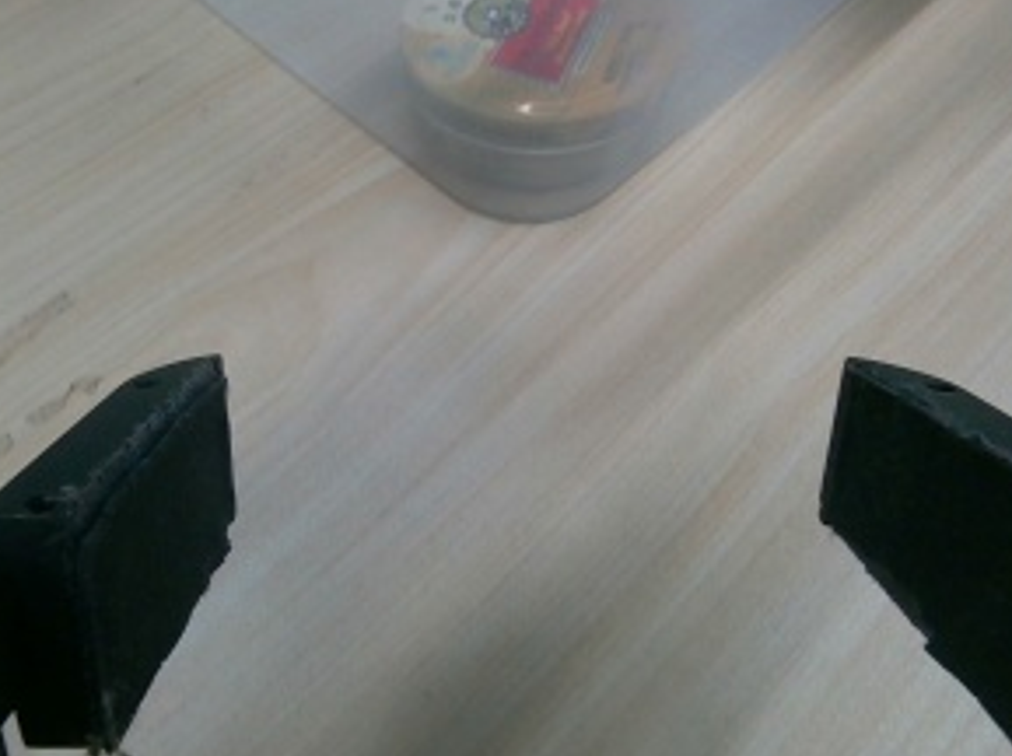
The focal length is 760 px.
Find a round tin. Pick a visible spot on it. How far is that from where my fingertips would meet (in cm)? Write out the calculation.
Where the fingertips would meet: pixel (527, 401), depth ≈ 11.4 cm
Round tin: pixel (537, 64), depth ≈ 18.9 cm
Ahead = object depth − fingertip depth = 18.9 − 11.4 = 7.5 cm
Right of the fingertips ≈ 0.9 cm
Down from the fingertips ≈ -7.9 cm
Distance = √(ahead² + right² + down²) = √(7.5² + 0.9² + (-7.9)²) = 10.9 cm
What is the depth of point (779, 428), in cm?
16.8
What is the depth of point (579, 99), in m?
0.18
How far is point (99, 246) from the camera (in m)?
0.20
